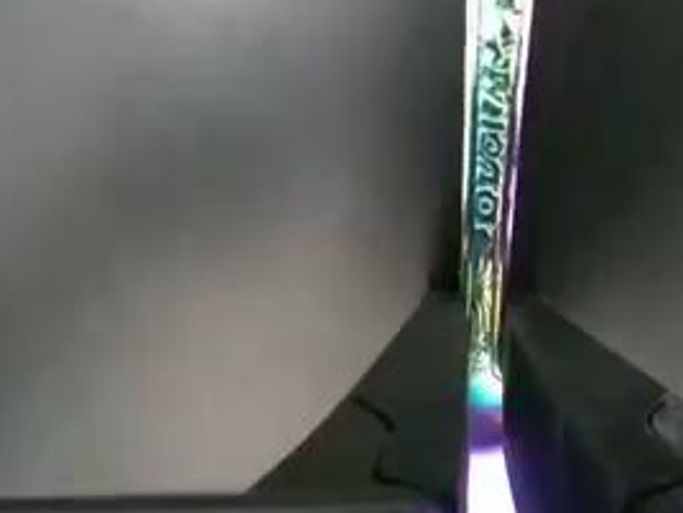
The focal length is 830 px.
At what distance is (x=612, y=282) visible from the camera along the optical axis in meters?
0.100

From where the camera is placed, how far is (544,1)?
0.089 m

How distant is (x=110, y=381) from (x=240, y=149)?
3.9 centimetres

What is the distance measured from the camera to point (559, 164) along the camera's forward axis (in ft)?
0.314

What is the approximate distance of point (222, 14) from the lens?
9.5 centimetres

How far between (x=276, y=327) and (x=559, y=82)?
4.8cm

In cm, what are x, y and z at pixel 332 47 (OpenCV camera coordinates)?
(-0.1, -2.4, 9.4)

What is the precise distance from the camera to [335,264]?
106 millimetres

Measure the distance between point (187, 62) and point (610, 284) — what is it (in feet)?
0.190

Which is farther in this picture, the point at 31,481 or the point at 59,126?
the point at 31,481

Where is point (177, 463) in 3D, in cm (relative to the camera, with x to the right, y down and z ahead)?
(-2.3, 2.9, 12.2)

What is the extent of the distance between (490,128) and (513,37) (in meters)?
0.011

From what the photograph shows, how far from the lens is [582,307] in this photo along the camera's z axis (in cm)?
10.3

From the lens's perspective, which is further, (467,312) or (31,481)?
(31,481)

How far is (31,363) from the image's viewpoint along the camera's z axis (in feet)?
0.391

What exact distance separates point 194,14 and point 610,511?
69 mm

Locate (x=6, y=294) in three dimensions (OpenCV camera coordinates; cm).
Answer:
(-4.5, 0.5, 11.6)

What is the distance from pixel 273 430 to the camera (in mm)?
117

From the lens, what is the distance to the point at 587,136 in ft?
0.308

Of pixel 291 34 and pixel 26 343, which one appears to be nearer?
pixel 291 34

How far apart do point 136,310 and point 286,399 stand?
23 mm
